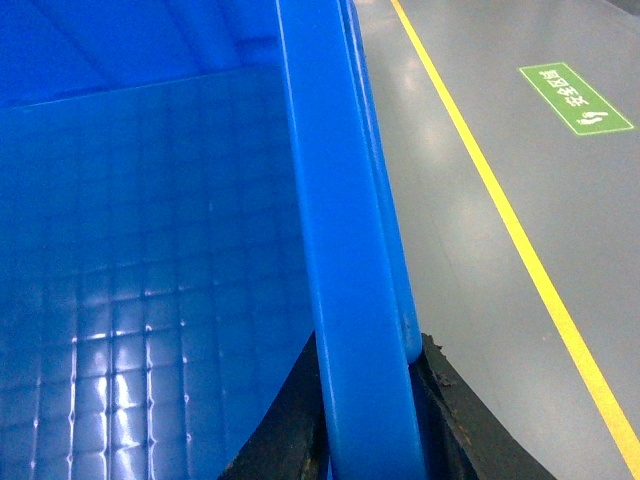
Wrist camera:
From this vantage point, how far off is the point at (342, 34)?
A. 5.7 inches
B. 3.4 inches
Answer: B
which one is more distant the point at (31, 410) or the point at (321, 144)
A. the point at (31, 410)
B. the point at (321, 144)
Answer: A
How far back from the lens is the point at (138, 109)?
A. 3.7 inches
B. 10.7 inches
C. 6.3 inches
D. 2.2 inches
Answer: B
Camera-to-point at (215, 203) range?
A. 10.1 inches
B. 16.8 inches
Answer: A
